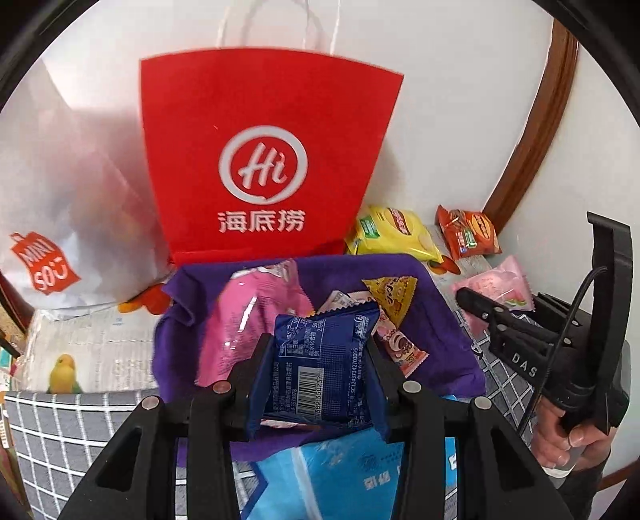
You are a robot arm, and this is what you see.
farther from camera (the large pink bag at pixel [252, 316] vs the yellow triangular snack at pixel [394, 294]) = yellow triangular snack
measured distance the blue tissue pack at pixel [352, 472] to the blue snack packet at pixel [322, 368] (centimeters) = 11.0
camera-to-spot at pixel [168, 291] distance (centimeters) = 23.5
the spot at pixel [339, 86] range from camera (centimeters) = 15.9
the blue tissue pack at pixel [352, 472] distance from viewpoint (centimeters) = 13.5
